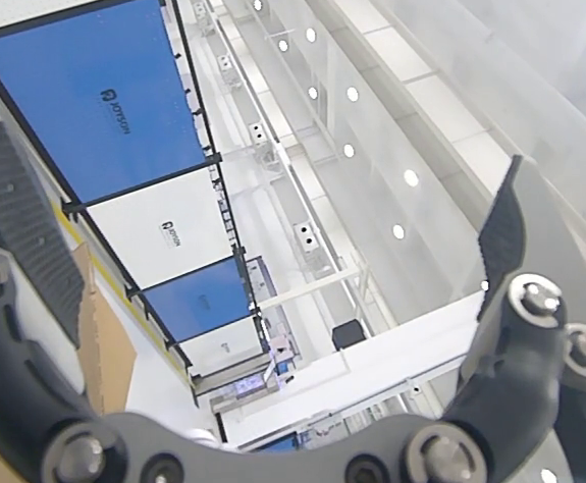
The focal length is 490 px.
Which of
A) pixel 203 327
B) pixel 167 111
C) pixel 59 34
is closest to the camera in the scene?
pixel 59 34

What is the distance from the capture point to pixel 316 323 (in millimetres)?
8196

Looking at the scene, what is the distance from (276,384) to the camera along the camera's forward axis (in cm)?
731.0

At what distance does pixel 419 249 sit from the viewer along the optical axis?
30.298 ft

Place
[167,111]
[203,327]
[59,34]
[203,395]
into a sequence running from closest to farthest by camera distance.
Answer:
[59,34], [167,111], [203,327], [203,395]

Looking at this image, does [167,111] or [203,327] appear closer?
[167,111]

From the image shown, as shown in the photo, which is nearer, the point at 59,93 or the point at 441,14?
the point at 59,93

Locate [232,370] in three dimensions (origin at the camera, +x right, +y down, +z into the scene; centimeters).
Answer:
(-77.0, 162.2, 665.5)

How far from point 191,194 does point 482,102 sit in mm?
5679

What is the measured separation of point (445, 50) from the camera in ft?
25.381

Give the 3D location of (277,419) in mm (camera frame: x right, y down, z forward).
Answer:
(-213, 2344, 7116)

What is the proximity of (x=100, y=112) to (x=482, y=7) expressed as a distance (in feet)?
20.800

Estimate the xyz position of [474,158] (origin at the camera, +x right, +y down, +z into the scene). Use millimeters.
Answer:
(2689, -1223, 7260)

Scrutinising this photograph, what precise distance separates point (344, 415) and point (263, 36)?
7.563 meters

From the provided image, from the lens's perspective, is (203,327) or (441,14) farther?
(441,14)

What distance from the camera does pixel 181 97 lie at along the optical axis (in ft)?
9.651

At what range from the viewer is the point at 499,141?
296.33 inches

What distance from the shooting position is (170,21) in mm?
2486

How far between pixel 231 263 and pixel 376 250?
4876mm

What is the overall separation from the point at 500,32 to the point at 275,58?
4932 mm

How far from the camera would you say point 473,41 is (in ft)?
23.512

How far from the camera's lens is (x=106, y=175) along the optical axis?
3.248m

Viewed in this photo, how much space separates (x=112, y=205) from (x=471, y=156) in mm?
5570
